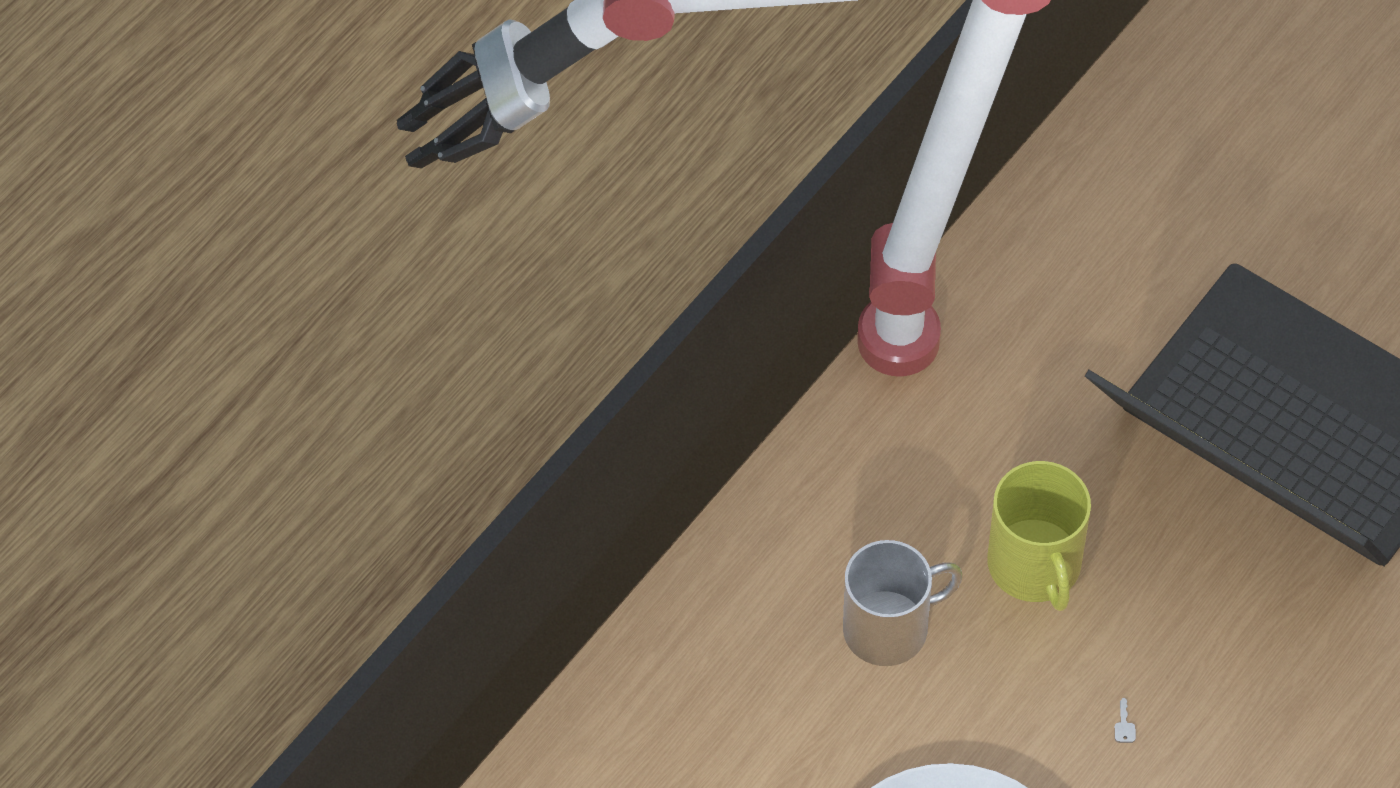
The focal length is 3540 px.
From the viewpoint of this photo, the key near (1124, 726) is 3.3 m away.
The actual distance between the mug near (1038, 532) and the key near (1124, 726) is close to 0.2 m.
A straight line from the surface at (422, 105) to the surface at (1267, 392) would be 0.9 m long.
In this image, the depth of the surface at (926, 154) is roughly 3.3 m.
